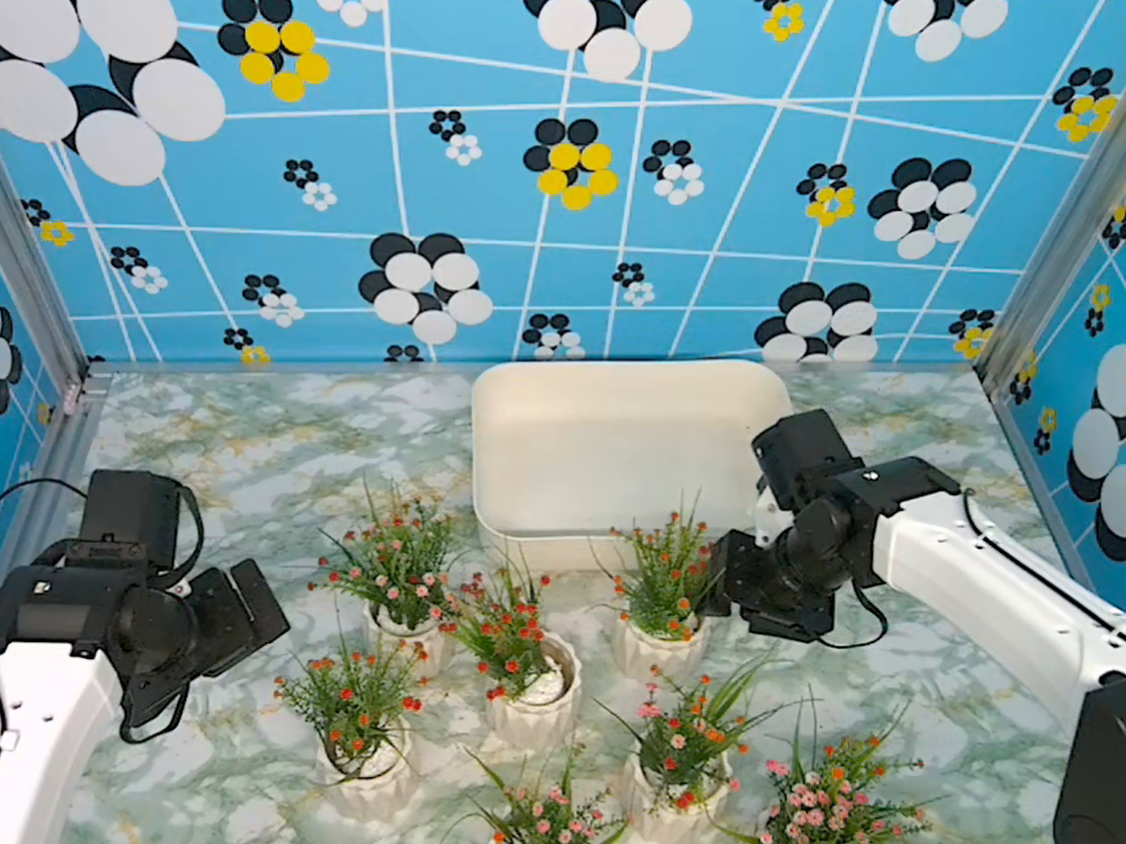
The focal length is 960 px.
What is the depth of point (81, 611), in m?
0.53
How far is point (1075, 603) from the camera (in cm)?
52.7
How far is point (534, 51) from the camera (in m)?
0.95
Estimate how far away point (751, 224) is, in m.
1.11
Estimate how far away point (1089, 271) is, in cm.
107.9
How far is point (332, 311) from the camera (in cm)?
121.5
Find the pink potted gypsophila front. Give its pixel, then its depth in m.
(544, 835), 0.737 m
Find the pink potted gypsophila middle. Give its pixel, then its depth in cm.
(680, 775), 78.8 cm
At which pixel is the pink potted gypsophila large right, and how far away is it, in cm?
(836, 830), 71.7 cm
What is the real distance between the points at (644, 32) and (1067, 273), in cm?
57.9
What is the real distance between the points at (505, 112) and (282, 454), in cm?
46.4
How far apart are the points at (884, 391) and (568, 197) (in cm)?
47.2
